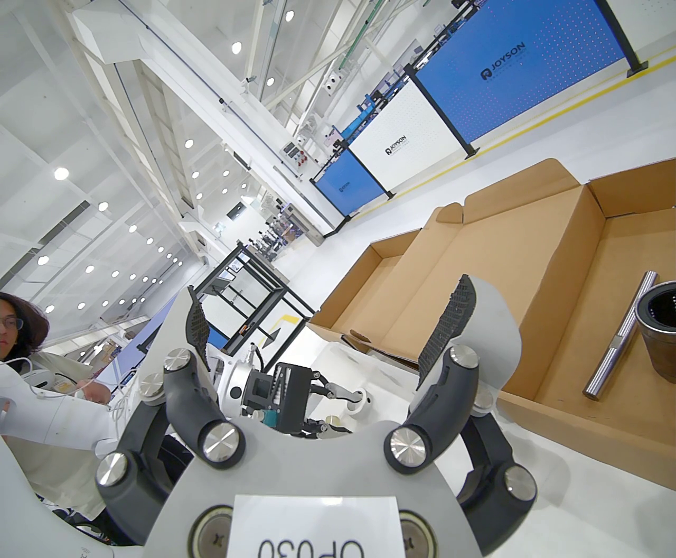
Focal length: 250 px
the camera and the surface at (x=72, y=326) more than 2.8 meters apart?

Yes

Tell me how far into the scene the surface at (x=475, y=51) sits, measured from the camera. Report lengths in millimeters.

2057 millimeters

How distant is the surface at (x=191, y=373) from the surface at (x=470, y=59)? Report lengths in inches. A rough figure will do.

128 inches

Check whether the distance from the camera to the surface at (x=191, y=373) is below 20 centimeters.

Yes

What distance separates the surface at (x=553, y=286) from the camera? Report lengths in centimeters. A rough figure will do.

28 centimeters

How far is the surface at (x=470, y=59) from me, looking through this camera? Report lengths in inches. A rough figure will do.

84 inches

